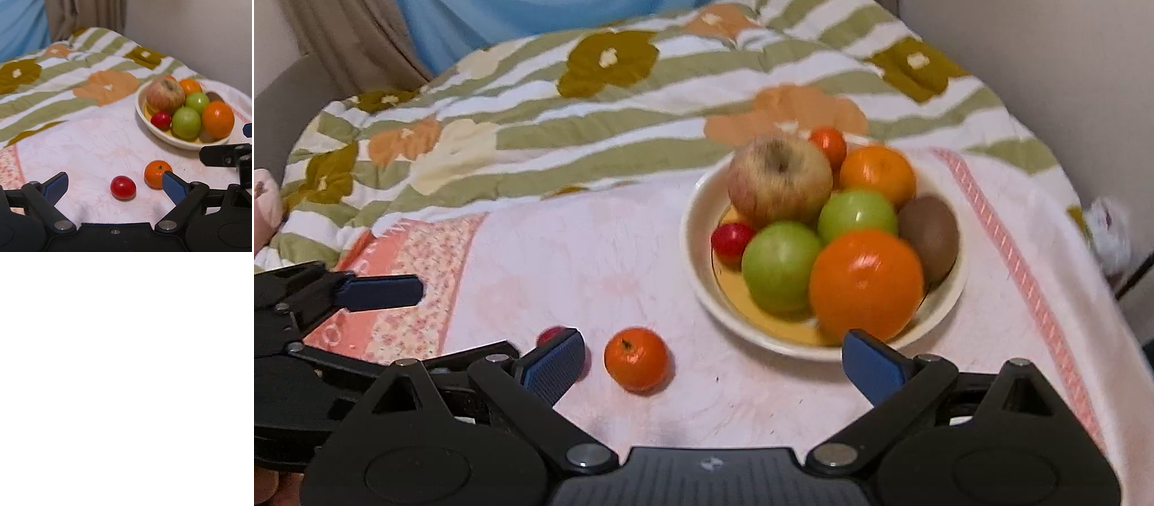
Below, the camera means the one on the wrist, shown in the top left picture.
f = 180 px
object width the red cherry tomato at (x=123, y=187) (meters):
0.034
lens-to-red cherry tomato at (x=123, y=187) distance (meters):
0.211
